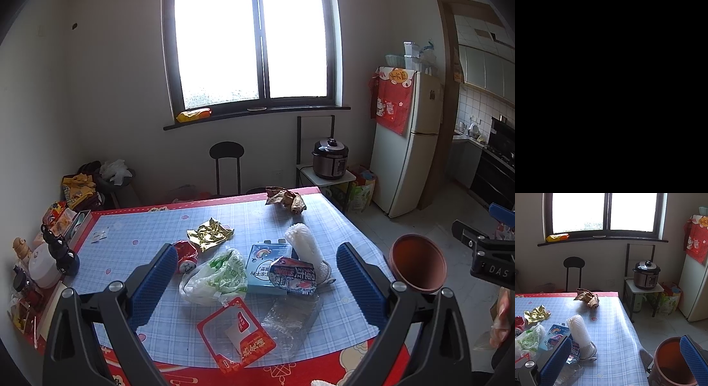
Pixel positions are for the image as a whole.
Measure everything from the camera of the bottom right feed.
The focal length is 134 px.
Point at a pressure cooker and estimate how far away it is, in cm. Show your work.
Pixel: (647, 277)
Edge pixels: (641, 288), (648, 260)
Span in the image = √((648 − 641)² + (288 − 260)²) = 29 px
True span ≈ 32.1 cm
Distance from the camera = focal length × true span / span in the image = 134 × 32.1 / 29 = 148.3 cm
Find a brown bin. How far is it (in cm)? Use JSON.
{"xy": [672, 365], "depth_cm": 63.6}
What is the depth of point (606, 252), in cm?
151.6
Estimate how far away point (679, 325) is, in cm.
166.5
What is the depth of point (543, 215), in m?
1.050
